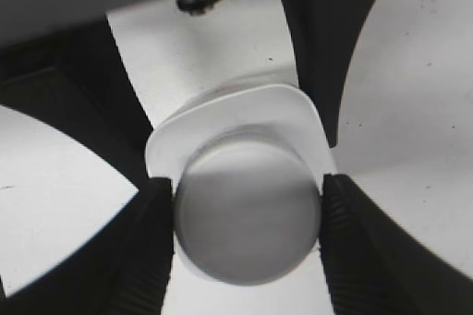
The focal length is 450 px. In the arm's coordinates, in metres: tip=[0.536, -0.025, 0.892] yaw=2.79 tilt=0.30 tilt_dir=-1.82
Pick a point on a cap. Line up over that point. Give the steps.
Cap: pixel (245, 225)
Where the gripper would land: (249, 211)
Offset right in the picture ≈ -0.001 m
Offset up in the picture ≈ -0.003 m
Picture right, in the arm's axes = (cos(yaw), sin(yaw)) = (cos(2.79), sin(2.79)) = (-0.939, 0.344)
Picture up, in the arm's axes = (-sin(yaw), cos(yaw)) = (-0.344, -0.939)
Move = offset right × picture right + offset up × picture up = -0.001 × (-0.939, 0.344) + (-0.003) × (-0.344, -0.939) = (0.002, 0.002) m
Goal = tip + move = (0.536, -0.025) + (0.002, 0.002) = (0.538, -0.023) m
Distance to move = √(0.002² + 0.002²) = 0.003 m
Already lined up (within 0.02 m)? 0.003 < 0.02, so yes
